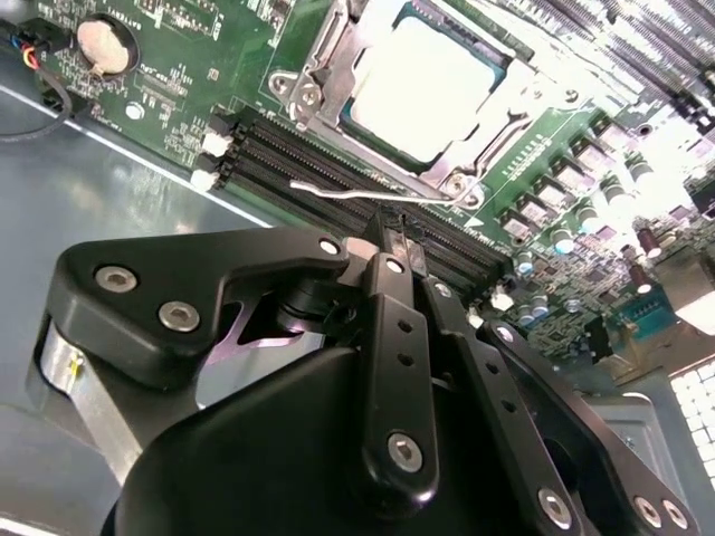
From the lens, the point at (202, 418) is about 6 cm away.
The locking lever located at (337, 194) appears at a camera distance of 20 cm.
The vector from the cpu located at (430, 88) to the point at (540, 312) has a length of 13 cm.
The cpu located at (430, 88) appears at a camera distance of 16 cm.
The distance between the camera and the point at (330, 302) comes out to 11 cm.
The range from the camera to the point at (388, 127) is 17 cm.
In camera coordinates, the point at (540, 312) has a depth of 22 cm.
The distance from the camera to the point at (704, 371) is 19 cm.
